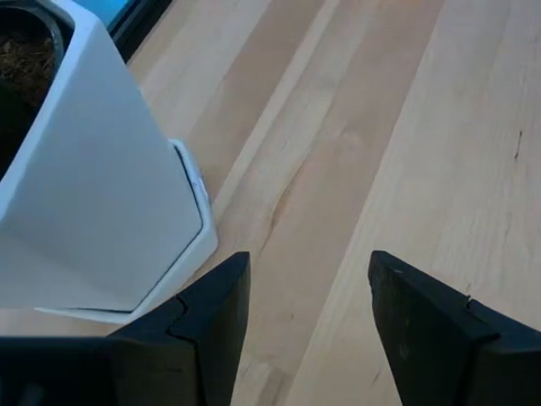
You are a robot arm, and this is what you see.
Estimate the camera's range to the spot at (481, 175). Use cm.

21.4

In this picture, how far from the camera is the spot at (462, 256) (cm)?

19.7

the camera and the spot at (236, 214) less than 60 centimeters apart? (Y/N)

Y

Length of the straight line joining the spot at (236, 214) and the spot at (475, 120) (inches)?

6.5

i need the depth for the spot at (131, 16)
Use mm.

327

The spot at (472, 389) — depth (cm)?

6.0

